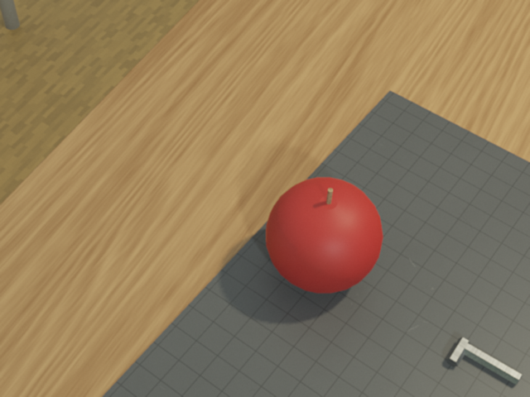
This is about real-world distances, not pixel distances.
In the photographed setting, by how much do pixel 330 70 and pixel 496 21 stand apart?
5.34 inches

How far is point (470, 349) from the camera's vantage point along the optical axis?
431mm

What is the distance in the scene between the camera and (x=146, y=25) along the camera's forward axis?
1594mm

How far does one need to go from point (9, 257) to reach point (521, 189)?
0.305 m

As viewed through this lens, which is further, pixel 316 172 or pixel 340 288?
pixel 316 172

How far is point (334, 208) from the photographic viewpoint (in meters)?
0.420

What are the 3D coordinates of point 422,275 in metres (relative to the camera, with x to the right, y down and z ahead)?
(0.088, 0.043, 0.465)

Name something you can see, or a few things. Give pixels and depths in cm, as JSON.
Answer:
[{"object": "hex key", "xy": [481, 359], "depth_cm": 42.8}]

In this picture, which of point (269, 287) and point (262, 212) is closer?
point (269, 287)

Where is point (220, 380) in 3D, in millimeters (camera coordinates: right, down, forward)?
(-23, 93, 422)

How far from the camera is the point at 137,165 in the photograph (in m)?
0.510

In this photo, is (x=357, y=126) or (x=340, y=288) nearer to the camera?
(x=340, y=288)

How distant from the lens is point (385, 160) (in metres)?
0.517

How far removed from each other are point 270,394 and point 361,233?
0.093 meters

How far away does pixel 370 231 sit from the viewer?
42.3 centimetres

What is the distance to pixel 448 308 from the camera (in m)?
0.452

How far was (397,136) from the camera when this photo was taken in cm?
53.0
